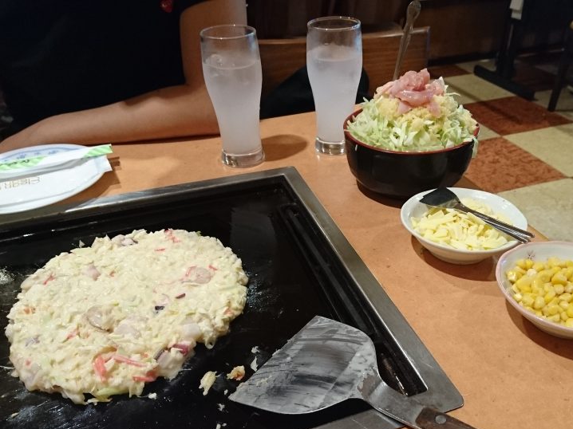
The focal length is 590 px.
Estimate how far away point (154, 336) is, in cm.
46.4
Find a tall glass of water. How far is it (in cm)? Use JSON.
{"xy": [235, 90], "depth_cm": 65.6}
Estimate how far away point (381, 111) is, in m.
0.611
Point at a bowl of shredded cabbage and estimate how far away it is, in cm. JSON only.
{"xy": [410, 137], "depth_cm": 58.8}
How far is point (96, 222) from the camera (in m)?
0.603
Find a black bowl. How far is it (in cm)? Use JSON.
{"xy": [406, 167], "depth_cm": 58.4}
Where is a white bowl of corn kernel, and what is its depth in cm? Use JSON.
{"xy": [571, 290], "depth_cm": 47.0}
